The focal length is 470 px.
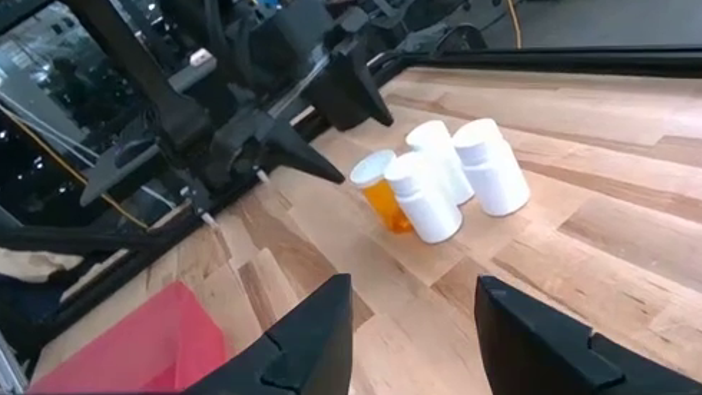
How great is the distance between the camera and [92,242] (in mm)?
736

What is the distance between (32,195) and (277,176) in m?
3.333

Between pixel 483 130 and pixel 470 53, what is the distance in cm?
36.5

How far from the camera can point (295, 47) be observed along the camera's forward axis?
349mm

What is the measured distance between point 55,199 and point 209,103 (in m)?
2.794

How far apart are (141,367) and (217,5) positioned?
0.346 meters

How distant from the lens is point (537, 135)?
1.414 feet

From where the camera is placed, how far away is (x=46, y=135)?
3.292m

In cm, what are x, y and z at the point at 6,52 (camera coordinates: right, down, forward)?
(-222.5, -93.9, 311.4)

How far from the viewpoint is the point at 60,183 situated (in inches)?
133.23

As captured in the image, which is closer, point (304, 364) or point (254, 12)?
point (304, 364)

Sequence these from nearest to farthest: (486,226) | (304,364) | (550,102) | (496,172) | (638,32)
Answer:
(304,364), (496,172), (486,226), (550,102), (638,32)

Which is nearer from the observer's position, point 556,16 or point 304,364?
point 304,364

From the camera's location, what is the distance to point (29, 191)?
10.870ft

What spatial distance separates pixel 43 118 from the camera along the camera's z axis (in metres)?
3.269

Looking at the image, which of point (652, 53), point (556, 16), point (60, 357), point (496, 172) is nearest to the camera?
point (496, 172)

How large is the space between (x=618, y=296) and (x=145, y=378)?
433mm

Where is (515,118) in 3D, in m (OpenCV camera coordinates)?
(0.173, -0.083, 0.478)

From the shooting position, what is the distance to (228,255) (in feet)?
1.986

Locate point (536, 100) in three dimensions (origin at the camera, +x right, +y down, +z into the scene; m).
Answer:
(0.197, -0.102, 0.480)

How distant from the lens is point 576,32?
101.90 inches

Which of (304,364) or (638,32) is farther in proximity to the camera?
(638,32)

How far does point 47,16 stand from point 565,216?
3.704 metres
